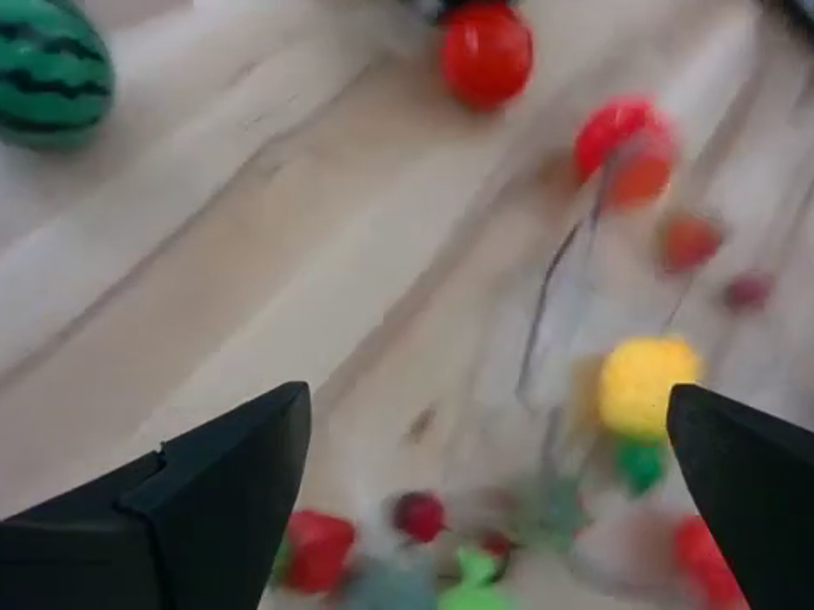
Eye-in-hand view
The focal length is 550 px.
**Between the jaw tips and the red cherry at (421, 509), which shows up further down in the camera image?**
The red cherry at (421, 509)

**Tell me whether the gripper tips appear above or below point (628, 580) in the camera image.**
Above

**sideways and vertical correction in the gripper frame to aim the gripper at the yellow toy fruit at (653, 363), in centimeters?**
Right 9.5 cm, down 6.3 cm

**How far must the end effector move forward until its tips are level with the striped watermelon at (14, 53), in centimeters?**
11.2 cm

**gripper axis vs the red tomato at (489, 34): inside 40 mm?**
No

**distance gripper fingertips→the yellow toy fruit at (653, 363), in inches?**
7.5 in

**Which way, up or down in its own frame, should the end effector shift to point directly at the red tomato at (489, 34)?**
Up

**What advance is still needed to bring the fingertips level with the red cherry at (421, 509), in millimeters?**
98 mm

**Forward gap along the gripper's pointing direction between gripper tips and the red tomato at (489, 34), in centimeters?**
22.5 cm

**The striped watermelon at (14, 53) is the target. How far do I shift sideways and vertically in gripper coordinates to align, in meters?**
Left 0.160 m, up 0.075 m

